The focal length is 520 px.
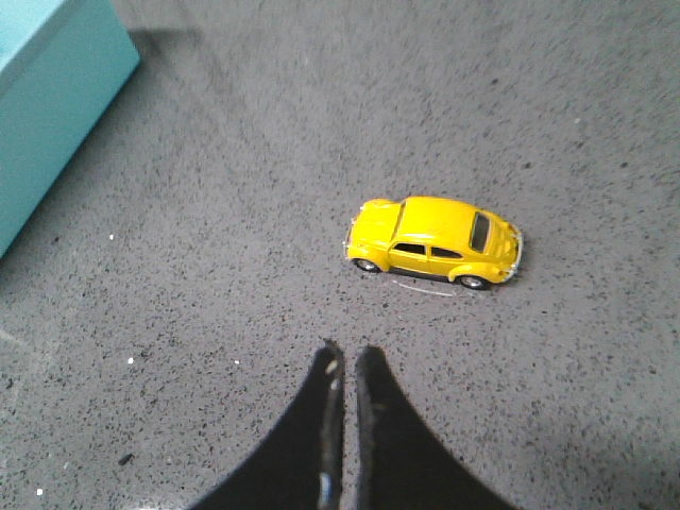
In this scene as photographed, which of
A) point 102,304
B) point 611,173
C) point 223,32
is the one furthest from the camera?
point 223,32

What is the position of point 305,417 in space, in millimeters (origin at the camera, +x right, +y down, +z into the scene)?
(-6, 28, 84)

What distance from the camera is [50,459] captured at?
335mm

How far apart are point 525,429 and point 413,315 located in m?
0.089

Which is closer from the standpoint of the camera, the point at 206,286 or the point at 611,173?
the point at 611,173

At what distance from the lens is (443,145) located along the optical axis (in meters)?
0.394

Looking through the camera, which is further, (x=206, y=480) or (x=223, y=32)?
(x=223, y=32)

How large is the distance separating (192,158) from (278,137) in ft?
0.259

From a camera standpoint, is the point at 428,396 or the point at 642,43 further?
the point at 642,43

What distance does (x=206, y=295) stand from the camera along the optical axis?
14.68 inches

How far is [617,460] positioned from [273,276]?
23.0 cm

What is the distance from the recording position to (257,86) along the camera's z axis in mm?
488

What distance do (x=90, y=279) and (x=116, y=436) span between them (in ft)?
0.433

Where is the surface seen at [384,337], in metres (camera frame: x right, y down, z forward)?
(0.025, 0.058, 0.322)

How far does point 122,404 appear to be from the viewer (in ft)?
1.126

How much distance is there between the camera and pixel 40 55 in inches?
17.18

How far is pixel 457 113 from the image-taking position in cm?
40.8

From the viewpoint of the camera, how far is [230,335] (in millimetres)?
350

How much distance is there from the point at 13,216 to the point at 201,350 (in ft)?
0.728

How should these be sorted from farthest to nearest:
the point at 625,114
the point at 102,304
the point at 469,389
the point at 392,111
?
the point at 392,111, the point at 102,304, the point at 625,114, the point at 469,389

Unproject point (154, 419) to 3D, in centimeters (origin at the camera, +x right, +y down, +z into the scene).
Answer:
(-12.0, 11.1, 33.2)

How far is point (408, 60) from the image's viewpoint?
1.497ft

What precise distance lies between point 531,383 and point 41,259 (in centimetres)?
38.7
